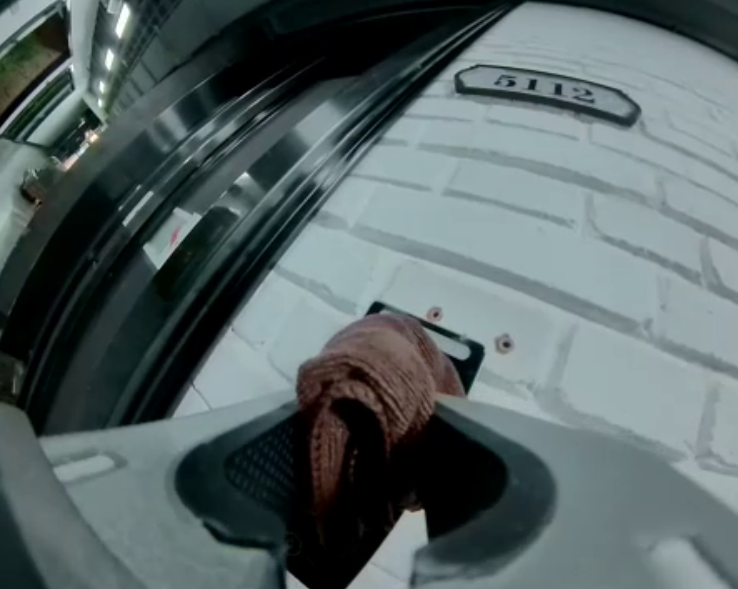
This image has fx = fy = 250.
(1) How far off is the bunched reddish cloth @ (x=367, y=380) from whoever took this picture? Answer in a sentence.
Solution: The camera is 3.1 inches from the bunched reddish cloth @ (x=367, y=380).
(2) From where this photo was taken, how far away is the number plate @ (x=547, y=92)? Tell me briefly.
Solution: Somewhere near 9.1 inches.
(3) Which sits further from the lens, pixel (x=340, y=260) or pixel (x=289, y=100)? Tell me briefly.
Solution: Probably pixel (x=289, y=100).
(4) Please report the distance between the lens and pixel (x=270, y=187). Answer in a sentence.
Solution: It's 8.5 inches away.
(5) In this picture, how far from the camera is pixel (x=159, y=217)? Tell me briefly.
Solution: Somewhere near 29.8 inches.
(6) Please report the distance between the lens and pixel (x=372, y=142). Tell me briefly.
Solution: Estimated at 10.4 inches.
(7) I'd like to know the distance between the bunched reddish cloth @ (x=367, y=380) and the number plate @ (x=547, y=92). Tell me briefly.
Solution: Close to 16.1 inches.
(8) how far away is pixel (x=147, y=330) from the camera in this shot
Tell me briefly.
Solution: Close to 7.2 inches.
